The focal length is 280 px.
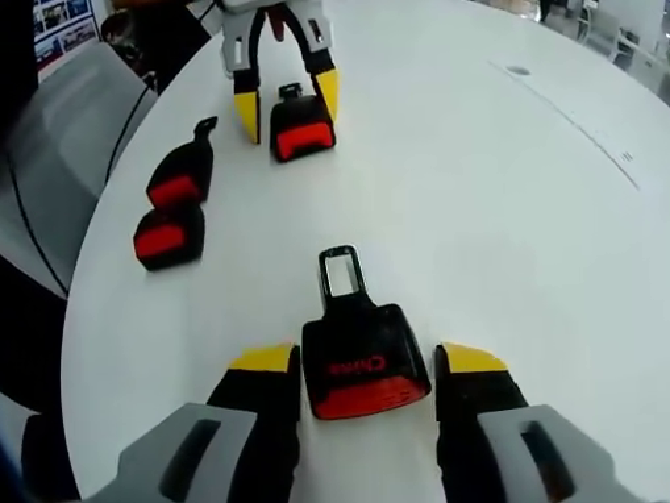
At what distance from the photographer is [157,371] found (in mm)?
136

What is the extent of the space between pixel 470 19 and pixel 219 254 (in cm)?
88.9

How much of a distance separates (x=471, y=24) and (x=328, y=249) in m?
0.758

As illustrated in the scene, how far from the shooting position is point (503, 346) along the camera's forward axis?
0.117 m

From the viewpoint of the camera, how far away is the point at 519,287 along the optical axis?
13.2cm

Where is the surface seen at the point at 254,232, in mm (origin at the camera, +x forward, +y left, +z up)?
(183, 55, 12)

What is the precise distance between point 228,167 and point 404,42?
0.399 metres

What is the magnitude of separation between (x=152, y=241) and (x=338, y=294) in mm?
129

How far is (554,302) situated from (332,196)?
0.527ft

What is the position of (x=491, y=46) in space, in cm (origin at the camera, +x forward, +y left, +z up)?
(36.4, -29.8, 39.1)

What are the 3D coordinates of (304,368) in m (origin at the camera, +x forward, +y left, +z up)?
(0.107, 0.013, -0.048)

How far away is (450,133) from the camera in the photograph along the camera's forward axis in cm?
21.4

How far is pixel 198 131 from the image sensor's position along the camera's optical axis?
10.90 inches

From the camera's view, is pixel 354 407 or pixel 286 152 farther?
pixel 286 152

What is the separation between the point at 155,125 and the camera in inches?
13.25

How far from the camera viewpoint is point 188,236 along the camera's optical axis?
0.543 ft

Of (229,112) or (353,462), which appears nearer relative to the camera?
(353,462)

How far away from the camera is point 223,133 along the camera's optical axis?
0.883ft

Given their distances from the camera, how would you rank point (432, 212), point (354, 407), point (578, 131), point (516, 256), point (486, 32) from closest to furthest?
point (354, 407) → point (516, 256) → point (432, 212) → point (578, 131) → point (486, 32)

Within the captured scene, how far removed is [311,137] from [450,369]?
0.602ft

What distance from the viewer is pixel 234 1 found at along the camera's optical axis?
0.145 meters

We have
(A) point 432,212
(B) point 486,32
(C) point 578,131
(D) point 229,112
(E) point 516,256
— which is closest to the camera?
(E) point 516,256

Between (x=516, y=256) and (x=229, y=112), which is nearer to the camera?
(x=516, y=256)
